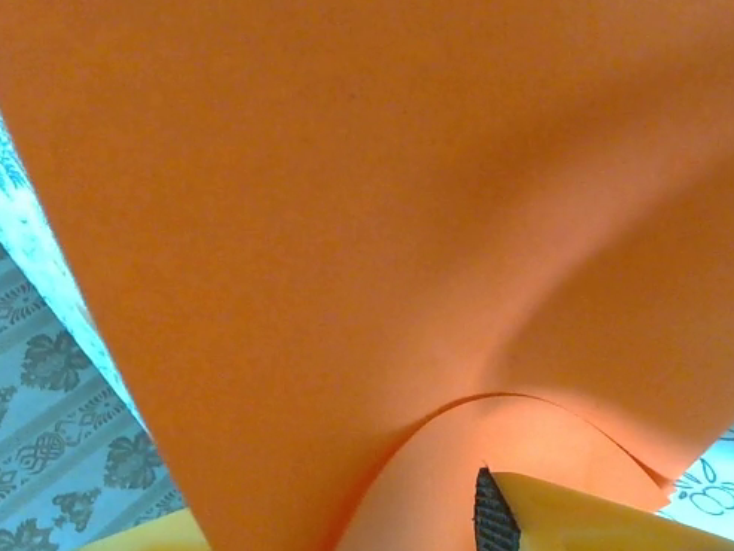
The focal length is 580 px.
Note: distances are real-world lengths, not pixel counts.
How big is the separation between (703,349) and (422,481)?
43 millimetres

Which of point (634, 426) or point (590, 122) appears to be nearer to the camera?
point (590, 122)

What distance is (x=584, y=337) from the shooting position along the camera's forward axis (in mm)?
83

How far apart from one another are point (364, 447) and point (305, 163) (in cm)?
3.7

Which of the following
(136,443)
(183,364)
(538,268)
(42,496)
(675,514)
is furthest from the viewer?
(136,443)

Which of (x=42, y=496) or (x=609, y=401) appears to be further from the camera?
(x=42, y=496)

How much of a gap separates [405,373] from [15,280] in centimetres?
66.1

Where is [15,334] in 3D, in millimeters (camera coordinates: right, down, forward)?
(-365, 61, 613)

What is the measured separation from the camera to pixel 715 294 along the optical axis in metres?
0.072

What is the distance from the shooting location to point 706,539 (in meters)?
0.065

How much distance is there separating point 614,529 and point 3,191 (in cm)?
40.9

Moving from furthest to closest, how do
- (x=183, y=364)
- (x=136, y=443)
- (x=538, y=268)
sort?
(x=136, y=443)
(x=538, y=268)
(x=183, y=364)

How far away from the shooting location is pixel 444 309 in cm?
7.1

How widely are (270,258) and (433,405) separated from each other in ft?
0.115

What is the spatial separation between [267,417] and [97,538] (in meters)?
0.697

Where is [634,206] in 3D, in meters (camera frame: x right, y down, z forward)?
(0.033, -0.009, 0.070)

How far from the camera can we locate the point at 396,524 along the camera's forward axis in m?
0.083

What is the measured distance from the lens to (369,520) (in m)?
0.078

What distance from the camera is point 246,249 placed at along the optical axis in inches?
2.11

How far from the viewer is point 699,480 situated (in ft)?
0.308

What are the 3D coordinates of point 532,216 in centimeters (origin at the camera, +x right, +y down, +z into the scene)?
(2.0, -0.7, 7.0)

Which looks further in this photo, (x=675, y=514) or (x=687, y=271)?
(x=675, y=514)

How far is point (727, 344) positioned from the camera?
0.246 feet
